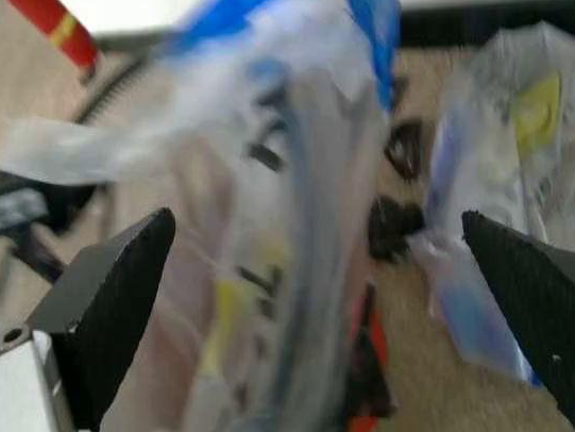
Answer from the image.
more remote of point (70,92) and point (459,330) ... point (70,92)
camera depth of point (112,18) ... 750 mm
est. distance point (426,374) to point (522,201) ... 146 mm
